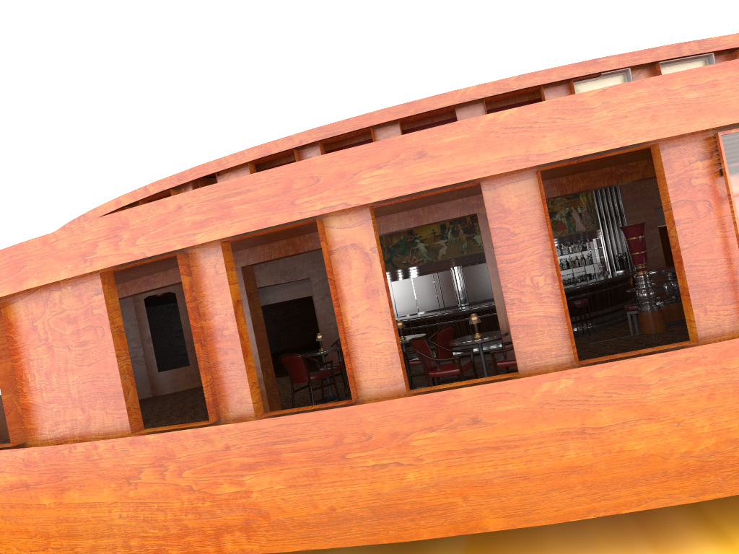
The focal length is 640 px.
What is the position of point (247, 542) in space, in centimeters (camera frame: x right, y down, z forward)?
(-99, 207, 516)

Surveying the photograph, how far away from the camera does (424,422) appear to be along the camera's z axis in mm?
4721

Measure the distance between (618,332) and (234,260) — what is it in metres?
8.35

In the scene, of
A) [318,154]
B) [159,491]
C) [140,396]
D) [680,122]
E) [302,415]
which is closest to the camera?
[680,122]

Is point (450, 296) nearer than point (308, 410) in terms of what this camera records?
No

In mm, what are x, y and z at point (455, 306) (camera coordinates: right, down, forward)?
(2221, 543, 16483)

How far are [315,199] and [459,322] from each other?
9550mm

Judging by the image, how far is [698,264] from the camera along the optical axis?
4651mm

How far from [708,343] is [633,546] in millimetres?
1669

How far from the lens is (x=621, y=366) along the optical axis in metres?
4.49

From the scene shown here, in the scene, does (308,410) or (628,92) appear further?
(308,410)

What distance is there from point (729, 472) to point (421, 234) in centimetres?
1260

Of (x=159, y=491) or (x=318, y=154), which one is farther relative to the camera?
(x=318, y=154)

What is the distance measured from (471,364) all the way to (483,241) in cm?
140

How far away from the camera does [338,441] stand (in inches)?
192

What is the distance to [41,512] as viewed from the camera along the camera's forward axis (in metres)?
6.11

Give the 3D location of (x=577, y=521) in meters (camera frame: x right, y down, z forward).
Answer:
(1.82, 2.05, 5.58)

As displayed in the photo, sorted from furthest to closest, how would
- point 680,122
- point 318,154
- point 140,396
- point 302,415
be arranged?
point 140,396 → point 318,154 → point 302,415 → point 680,122

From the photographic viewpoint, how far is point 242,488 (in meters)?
5.14

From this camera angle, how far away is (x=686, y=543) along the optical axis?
4.80m

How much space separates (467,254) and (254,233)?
12.0 m

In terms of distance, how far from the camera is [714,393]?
4438 millimetres

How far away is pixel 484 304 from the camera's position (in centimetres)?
1369
